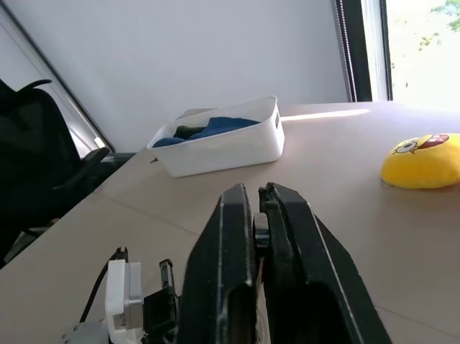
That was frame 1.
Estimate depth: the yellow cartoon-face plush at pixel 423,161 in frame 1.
32 cm.

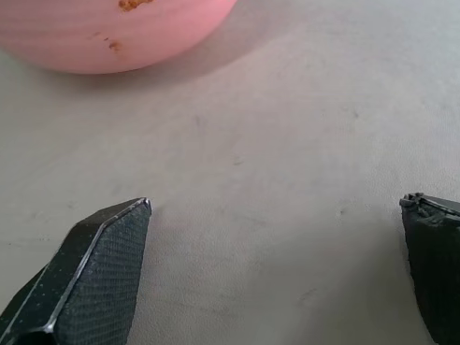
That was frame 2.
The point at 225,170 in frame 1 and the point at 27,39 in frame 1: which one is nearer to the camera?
The point at 225,170 in frame 1.

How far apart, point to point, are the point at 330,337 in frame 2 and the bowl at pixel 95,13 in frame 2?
11 cm.

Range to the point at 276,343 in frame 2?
8 cm.

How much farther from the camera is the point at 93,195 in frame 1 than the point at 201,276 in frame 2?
61 cm.

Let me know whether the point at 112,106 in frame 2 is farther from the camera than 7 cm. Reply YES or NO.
YES.

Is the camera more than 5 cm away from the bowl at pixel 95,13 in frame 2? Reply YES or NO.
YES.

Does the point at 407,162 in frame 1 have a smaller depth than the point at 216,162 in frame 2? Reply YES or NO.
NO.

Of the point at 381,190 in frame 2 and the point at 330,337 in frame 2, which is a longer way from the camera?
The point at 381,190 in frame 2.

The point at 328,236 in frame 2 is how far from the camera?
10 cm.

